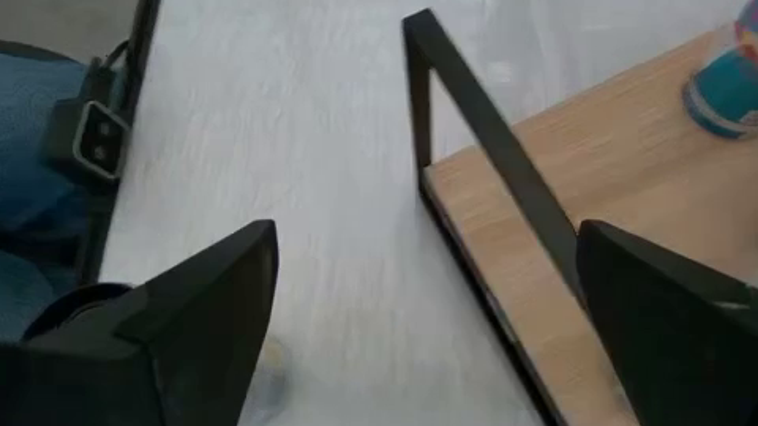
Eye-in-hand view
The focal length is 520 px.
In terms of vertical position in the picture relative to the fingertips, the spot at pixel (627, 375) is further down.
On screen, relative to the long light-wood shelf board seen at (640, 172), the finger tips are lower.
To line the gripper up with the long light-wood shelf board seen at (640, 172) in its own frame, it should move 13cm to the right and 5cm down.
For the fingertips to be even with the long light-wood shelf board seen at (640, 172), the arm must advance 17cm.
